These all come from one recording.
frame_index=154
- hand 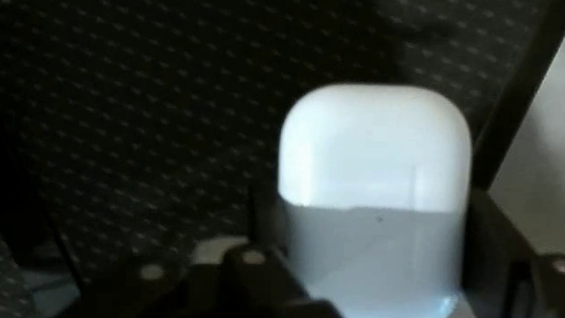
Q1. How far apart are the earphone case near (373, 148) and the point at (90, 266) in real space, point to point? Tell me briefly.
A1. ~0.961 m

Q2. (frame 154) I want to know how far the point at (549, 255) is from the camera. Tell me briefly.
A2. The depth is 0.134 m.

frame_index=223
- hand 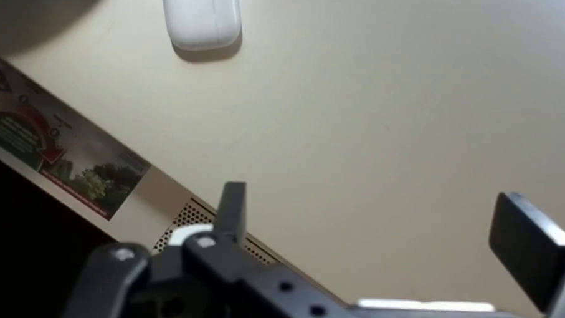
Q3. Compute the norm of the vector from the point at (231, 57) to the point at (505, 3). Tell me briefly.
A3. They're about 0.226 m apart.

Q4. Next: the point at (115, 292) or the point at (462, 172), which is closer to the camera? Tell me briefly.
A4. Looks like the point at (115, 292).

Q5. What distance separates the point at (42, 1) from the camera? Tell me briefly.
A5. I'd estimate 0.335 m.

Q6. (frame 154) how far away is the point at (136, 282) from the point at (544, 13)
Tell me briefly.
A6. About 0.927 m apart.

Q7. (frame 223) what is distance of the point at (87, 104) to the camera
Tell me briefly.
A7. The camera is 0.346 m from the point at (87, 104).

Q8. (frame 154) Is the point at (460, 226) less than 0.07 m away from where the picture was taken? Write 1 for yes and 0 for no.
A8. 0

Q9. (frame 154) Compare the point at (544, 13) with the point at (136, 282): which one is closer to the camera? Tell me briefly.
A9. The point at (136, 282).

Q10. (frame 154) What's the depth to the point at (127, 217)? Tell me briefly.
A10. I'd say 1.022 m.

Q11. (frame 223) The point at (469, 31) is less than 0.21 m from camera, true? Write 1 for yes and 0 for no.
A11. 0

